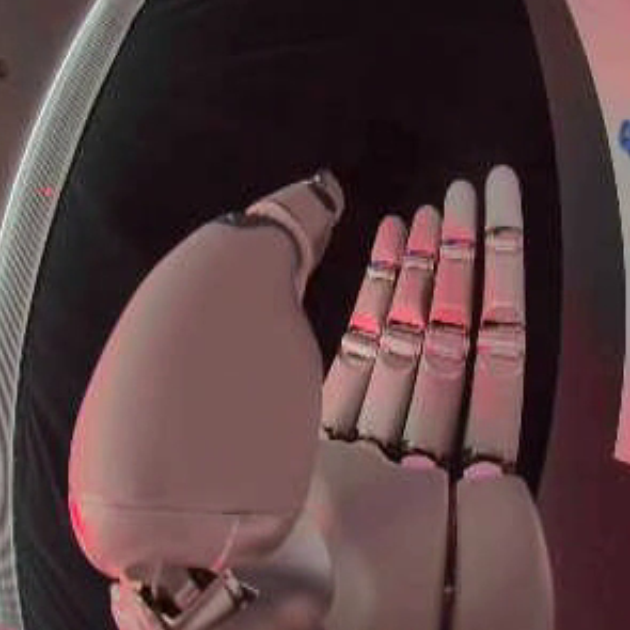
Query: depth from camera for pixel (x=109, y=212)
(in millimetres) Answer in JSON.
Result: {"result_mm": 726}
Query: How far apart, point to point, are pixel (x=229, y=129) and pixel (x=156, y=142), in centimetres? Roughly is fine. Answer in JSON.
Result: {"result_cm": 27}
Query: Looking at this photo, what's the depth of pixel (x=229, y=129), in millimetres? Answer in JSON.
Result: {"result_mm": 637}
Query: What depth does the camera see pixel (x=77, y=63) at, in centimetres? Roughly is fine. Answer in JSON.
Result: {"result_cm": 78}
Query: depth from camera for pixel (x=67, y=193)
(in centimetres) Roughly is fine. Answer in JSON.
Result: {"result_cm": 85}
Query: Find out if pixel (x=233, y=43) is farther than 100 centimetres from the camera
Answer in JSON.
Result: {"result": false}
